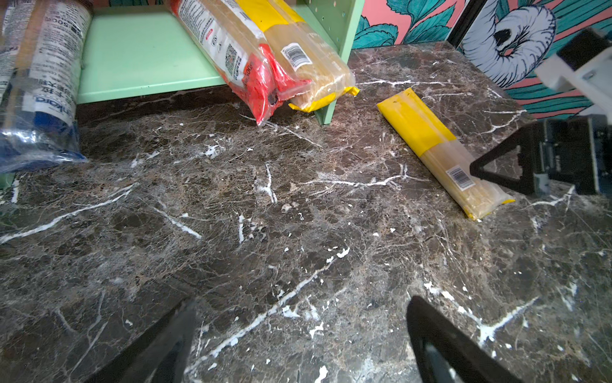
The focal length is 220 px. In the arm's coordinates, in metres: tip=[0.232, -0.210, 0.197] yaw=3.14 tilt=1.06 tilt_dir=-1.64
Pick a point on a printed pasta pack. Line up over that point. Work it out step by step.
Printed pasta pack: pixel (304, 55)
Where the gripper would land: (280, 328)
Error right in the image ~ 0.012 m
Error up in the image ~ 0.239 m
Image right, in the arm's axes = (cos(yaw), sin(yaw)) = (cos(3.14), sin(3.14)) = (-1.000, 0.002)
Image up, in the arm's axes = (-sin(yaw), cos(yaw)) = (-0.002, -1.000)
Move = error right * image right + error up * image up = 0.012 * (-1.000, 0.002) + 0.239 * (-0.002, -1.000) = (-0.012, -0.239) m
New position = tip + move = (0.232, -0.210) + (-0.012, -0.239) = (0.220, -0.449) m
Length of the move = sqrt((-0.012)**2 + (-0.239)**2) = 0.239 m
Lined up before the move (within 0.02 m)? 0.239 >= 0.02, so no
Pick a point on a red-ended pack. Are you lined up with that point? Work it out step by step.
Red-ended pack: pixel (224, 32)
Where the gripper would land: (280, 328)
Error right in the image ~ -0.076 m
Error up in the image ~ 0.248 m
Image right, in the arm's axes = (cos(yaw), sin(yaw)) = (cos(3.14), sin(3.14)) = (-1.000, 0.002)
Image up, in the arm's axes = (-sin(yaw), cos(yaw)) = (-0.002, -1.000)
Move = error right * image right + error up * image up = -0.076 * (-1.000, 0.002) + 0.248 * (-0.002, -1.000) = (0.076, -0.248) m
New position = tip + move = (0.232, -0.210) + (0.076, -0.248) = (0.308, -0.458) m
Length of the move = sqrt(0.076**2 + (-0.248)**2) = 0.259 m
Lined up (within 0.02 m)? 0.259 >= 0.02, so no
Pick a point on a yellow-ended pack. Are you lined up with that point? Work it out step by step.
Yellow-ended pack: pixel (445, 156)
Where the gripper would land: (280, 328)
Error right in the image ~ 0.270 m
Error up in the image ~ 0.228 m
Image right, in the arm's axes = (cos(yaw), sin(yaw)) = (cos(3.14), sin(3.14)) = (-1.000, 0.002)
Image up, in the arm's axes = (-sin(yaw), cos(yaw)) = (-0.002, -1.000)
Move = error right * image right + error up * image up = 0.270 * (-1.000, 0.002) + 0.228 * (-0.002, -1.000) = (-0.270, -0.227) m
New position = tip + move = (0.232, -0.210) + (-0.270, -0.227) = (-0.038, -0.437) m
Length of the move = sqrt((-0.270)**2 + (-0.227)**2) = 0.353 m
Lined up (within 0.02 m)? 0.353 >= 0.02, so no
